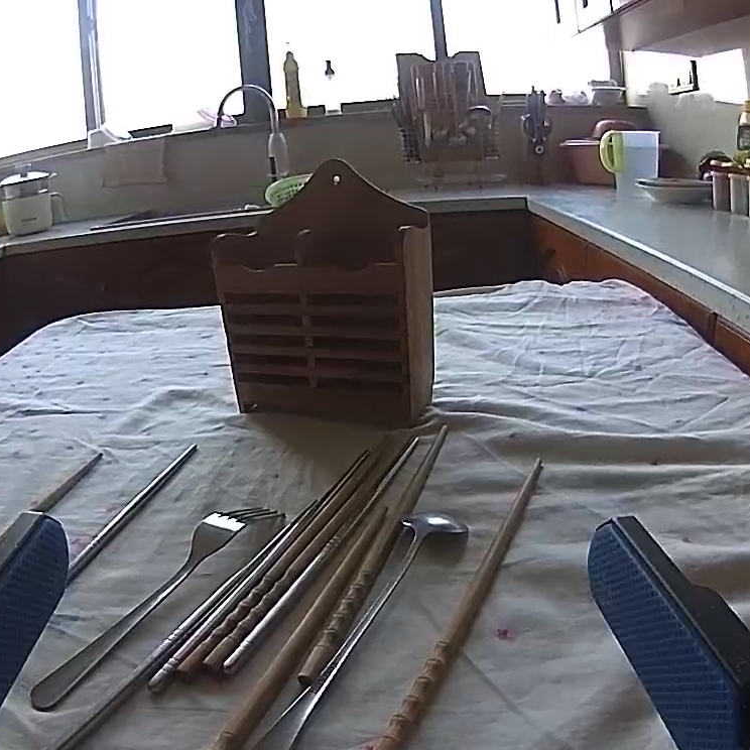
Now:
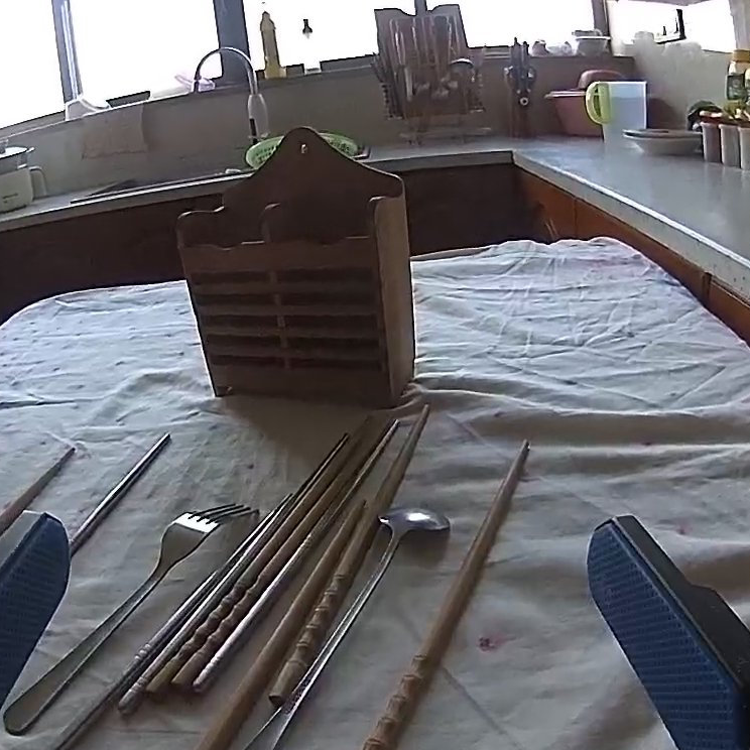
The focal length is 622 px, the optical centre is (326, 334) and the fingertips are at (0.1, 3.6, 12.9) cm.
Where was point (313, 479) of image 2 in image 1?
[335, 489]
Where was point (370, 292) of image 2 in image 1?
[396, 317]
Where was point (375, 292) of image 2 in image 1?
[400, 318]
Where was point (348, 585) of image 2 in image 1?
[372, 580]
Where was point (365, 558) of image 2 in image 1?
[388, 557]
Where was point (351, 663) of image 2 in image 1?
[375, 650]
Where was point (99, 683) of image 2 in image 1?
[128, 665]
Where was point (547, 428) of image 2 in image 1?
[559, 449]
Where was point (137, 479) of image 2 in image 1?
[164, 484]
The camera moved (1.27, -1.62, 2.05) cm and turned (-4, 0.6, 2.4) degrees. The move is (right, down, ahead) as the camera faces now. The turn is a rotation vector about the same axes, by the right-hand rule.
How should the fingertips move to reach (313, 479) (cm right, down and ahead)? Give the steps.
Match in image 1: (335, 489)
Lens distortion: small
Corrected for the turn = (335, 489) rotated by (4, -0.6, -2.4) degrees = (334, 443)
Parallax in y = 443 - 479 = -36 px
Pixels from centre = 443 - 334 = 109 px
Depth = (focal length * move down - pixels from centre * move ahead) / parallax = (622 * (-1.62) - 109 * 2.05) / (-36) = (-1007.64 - 223.45) / (-36) = -1231.09 / (-36) = 34.2 cm
Right of the camera ~ -0.8 cm
Down from the camera ~ 8.1 cm
Offset = (right, down, depth) - fingertips = (-0.8, 8.1, 34.2) - (0.1, 3.6, 12.9) = (-0.9, 4.5, 21.3) cm
Would the fingertips close on that exact spot? no
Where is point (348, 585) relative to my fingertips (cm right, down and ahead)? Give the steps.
Match in image 1: (372, 580)
Lens distortion: small
Corrected for the turn = (372, 580) rotated by (4, -0.6, -2.4) degrees = (374, 529)
Parallax in y = 529 - 585 = -56 px
Pixels from centre = 529 - 334 = 195 px
Depth = (focal length * move down - pixels from centre * move ahead) / parallax = (622 * (-1.62) - 195 * 2.05) / (-56) = (-1007.64 - 399.75) / (-56) = -1407.39 / (-56) = 25.1 cm
Right of the camera ~ 0.9 cm
Down from the camera ~ 10.8 cm
Offset = (right, down, depth) - fingertips = (0.9, 10.8, 25.1) - (0.1, 3.6, 12.9) = (0.8, 7.2, 12.2) cm
Would the fingertips close on that exact spot? no
